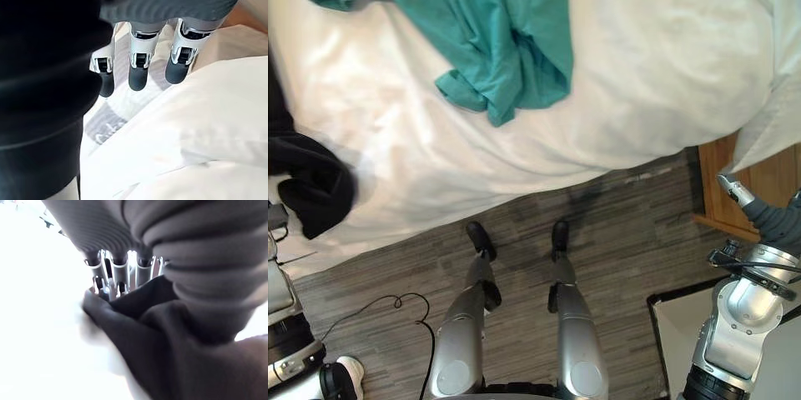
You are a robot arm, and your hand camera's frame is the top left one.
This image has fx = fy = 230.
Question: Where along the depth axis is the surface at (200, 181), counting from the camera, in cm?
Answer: 31 centimeters

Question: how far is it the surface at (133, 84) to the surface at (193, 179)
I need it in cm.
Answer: 18 centimeters

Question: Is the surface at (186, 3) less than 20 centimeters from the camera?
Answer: Yes

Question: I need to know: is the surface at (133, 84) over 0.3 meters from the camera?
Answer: No

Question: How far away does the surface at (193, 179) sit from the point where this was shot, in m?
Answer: 0.32 meters

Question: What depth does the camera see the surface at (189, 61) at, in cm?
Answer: 17 centimeters

